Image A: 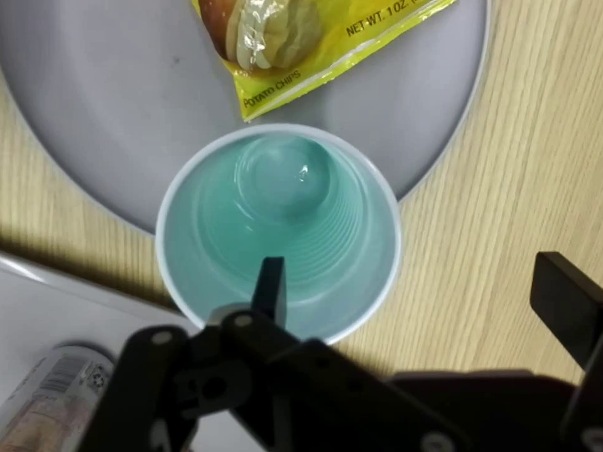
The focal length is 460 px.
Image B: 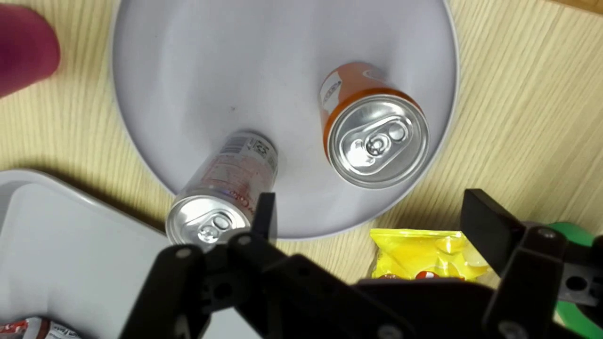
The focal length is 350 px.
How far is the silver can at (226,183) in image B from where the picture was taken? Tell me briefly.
212 mm.
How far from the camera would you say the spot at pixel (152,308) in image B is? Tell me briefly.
About 86 mm.
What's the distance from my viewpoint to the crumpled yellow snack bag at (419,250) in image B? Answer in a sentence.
The camera is 286 mm from the crumpled yellow snack bag at (419,250) in image B.
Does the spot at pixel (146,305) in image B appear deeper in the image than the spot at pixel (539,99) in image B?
No.
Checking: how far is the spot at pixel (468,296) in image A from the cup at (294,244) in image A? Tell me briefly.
Around 140 mm.
